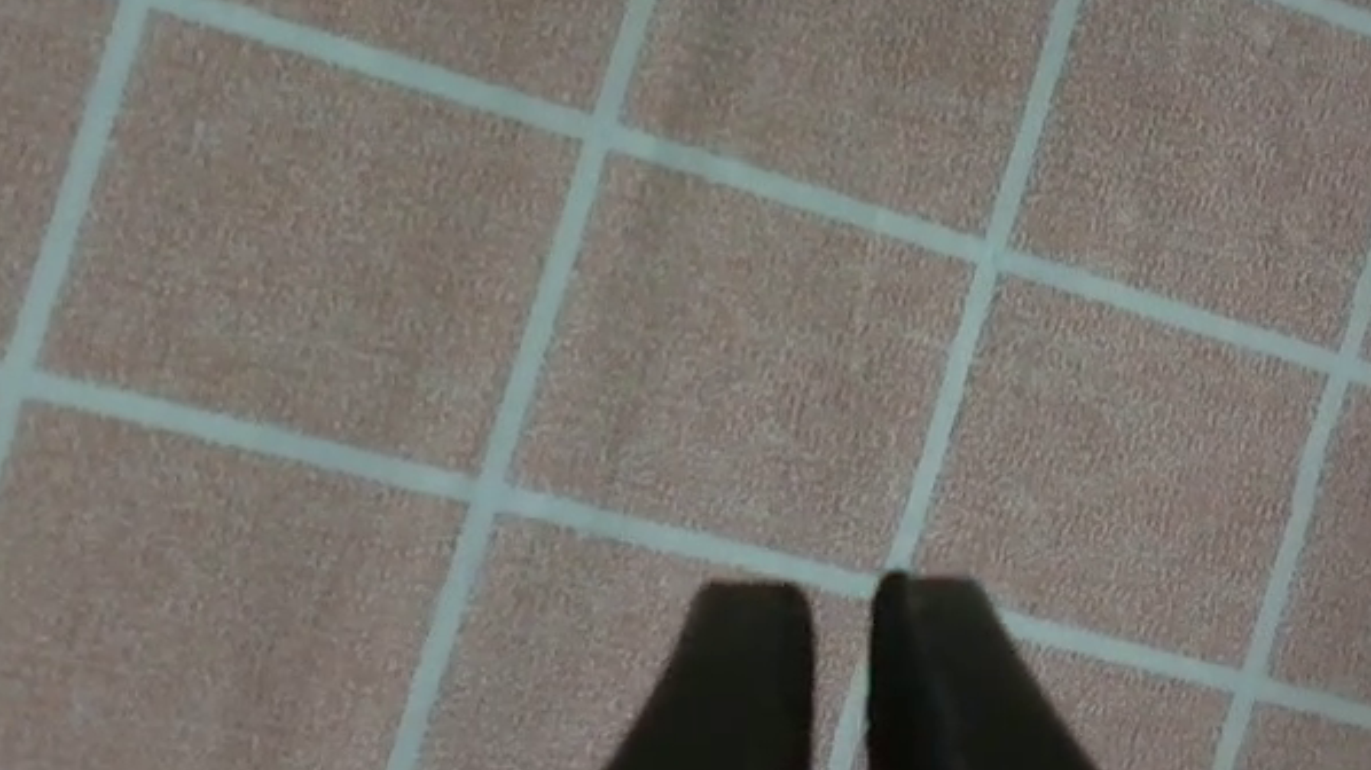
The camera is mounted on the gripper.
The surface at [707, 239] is 0.0 centimeters above the table.
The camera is 21.3 centimeters above the table.
